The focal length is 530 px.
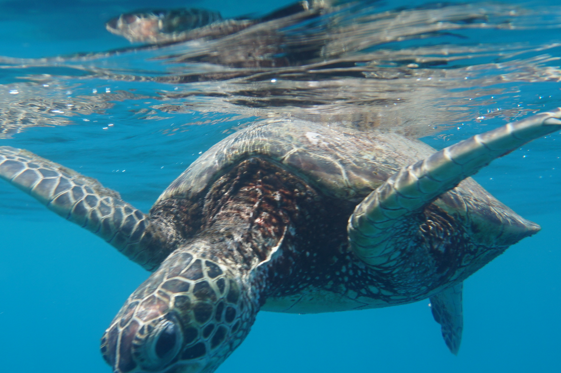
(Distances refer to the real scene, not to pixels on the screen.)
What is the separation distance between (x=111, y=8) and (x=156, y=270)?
3906 millimetres

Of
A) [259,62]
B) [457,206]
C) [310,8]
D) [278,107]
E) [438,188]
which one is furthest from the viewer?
[278,107]

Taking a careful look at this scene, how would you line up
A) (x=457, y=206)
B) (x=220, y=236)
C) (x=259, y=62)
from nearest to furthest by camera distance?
(x=220, y=236) → (x=457, y=206) → (x=259, y=62)

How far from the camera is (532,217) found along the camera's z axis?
3567 cm

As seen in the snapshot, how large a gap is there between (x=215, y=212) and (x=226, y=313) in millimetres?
1992

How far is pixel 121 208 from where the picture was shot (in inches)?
213

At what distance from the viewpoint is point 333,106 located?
1104cm

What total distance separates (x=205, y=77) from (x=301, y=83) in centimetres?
172

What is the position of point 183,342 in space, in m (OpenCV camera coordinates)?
(-0.64, 1.02, 3.35)

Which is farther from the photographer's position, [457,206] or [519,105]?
[519,105]

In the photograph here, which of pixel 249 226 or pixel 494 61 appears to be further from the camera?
pixel 494 61

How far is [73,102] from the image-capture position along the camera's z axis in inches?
416

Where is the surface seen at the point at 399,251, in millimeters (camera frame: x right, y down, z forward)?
(1068, 592, 4909)

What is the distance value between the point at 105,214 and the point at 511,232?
4616mm

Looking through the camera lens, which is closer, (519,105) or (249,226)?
(249,226)

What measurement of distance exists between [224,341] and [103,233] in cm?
213

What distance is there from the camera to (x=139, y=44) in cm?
780

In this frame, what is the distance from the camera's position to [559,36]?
8.27 metres

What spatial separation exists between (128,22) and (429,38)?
441 cm

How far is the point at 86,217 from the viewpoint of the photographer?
16.9ft

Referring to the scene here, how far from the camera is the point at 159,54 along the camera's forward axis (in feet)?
26.8

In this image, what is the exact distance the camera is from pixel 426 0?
6.97m

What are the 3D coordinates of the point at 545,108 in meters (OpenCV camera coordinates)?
(5.66, -1.67, 12.06)
